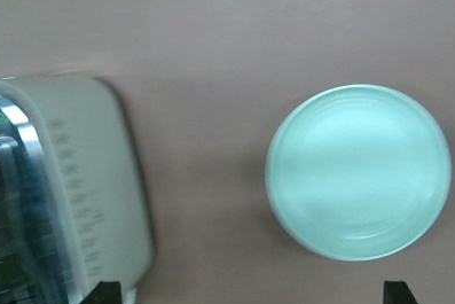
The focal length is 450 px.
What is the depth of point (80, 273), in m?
0.36
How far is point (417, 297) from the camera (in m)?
0.53
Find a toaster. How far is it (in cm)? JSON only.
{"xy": [28, 158], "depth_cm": 33.8}
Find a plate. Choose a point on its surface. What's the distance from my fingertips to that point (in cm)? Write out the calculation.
Where the fingertips would meet: pixel (254, 291), depth ≈ 16.4 cm
Plate: pixel (359, 163), depth ≈ 50.6 cm
Ahead = object depth - fingertip depth = 50.6 - 16.4 = 34.2 cm
Right of the fingertips ≈ 9.8 cm
Down from the fingertips ≈ -1.6 cm
Total distance = sqrt(ahead^2 + right^2 + down^2) = sqrt(34.2^2 + 9.8^2 + (-1.6)^2) = 35.6 cm
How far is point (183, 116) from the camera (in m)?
0.51
